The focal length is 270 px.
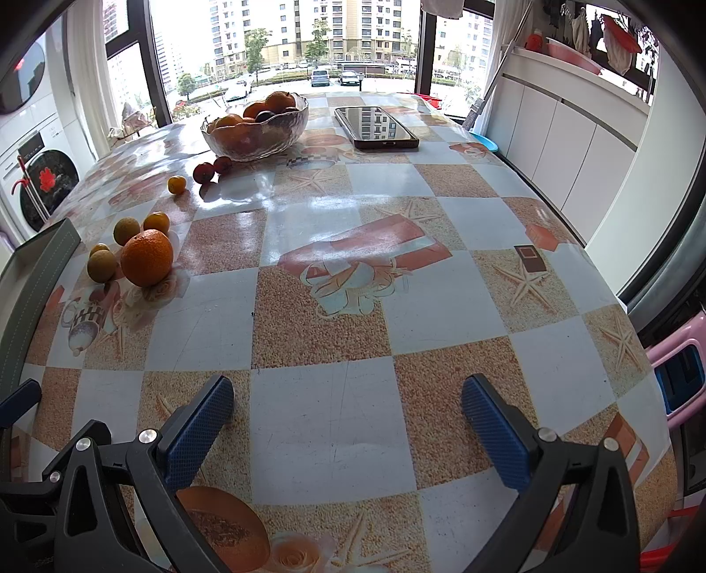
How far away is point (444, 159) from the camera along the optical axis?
0.24m

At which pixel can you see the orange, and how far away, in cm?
[147, 257], 13.3 cm

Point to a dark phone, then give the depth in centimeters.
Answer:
(375, 128), 27.6 centimeters

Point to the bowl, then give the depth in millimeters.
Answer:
(256, 128), 210 millimeters

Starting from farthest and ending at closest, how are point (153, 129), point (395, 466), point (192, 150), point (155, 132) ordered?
point (153, 129) → point (155, 132) → point (192, 150) → point (395, 466)

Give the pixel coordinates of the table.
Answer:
[327, 423]

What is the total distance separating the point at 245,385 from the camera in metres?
0.11

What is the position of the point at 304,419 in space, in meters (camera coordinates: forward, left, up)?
(0.105, 0.017, -0.050)

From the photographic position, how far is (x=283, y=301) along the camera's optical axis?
0.14 m

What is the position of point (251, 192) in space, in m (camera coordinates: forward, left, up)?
(0.207, 0.080, 0.092)

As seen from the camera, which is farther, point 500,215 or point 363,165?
point 363,165

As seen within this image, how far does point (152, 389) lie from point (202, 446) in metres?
0.06

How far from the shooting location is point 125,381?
0.360ft

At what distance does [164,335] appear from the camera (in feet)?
0.42

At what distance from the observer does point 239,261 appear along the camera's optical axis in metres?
0.16

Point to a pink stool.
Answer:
(675, 366)

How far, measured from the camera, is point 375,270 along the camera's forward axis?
152 mm

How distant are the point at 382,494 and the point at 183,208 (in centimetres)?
25.4

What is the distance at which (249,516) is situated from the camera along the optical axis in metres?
0.08

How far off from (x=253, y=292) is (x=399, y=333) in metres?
0.08

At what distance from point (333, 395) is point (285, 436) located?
2.7 centimetres

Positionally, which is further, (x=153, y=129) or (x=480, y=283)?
(x=153, y=129)
